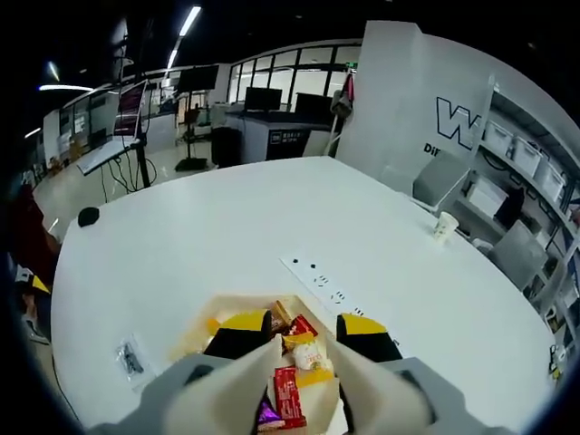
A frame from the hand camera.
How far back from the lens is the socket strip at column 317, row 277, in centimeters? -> 32.4
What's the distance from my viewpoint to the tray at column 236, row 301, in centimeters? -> 23.7
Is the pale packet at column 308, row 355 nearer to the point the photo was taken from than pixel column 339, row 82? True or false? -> True
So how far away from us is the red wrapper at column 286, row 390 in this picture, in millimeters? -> 156
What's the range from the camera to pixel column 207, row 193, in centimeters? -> 48.0
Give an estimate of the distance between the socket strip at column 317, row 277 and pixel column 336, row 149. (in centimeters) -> 251.6
